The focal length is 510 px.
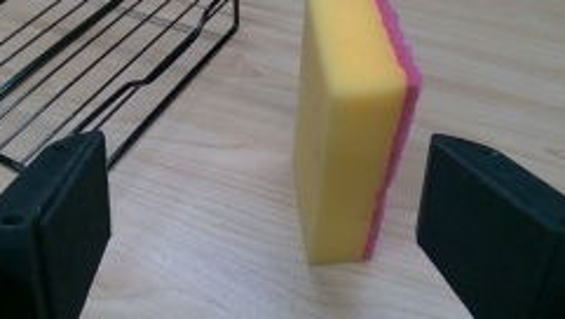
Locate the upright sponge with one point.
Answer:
(355, 132)

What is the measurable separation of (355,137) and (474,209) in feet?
0.306

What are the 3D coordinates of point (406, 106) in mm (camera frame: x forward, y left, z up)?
(170, -40, 17)

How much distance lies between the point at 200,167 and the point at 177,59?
0.262 feet

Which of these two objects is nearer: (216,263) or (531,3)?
(216,263)

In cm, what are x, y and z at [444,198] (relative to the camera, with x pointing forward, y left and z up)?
(9.7, -2.9, -0.7)

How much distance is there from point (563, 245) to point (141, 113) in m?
0.275

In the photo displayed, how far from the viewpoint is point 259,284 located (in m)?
0.239

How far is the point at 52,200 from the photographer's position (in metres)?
0.072

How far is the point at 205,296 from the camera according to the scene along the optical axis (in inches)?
9.23

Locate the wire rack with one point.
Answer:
(69, 45)

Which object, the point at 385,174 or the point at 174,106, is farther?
the point at 174,106

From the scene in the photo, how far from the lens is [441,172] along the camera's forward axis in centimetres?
9.7

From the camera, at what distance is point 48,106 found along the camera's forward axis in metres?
0.318

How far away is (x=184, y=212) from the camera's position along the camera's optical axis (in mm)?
265

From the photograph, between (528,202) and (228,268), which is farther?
(228,268)

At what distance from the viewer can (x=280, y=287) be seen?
0.238m

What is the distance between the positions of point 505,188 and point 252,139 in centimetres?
22.4

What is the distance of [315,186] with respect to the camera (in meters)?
0.208
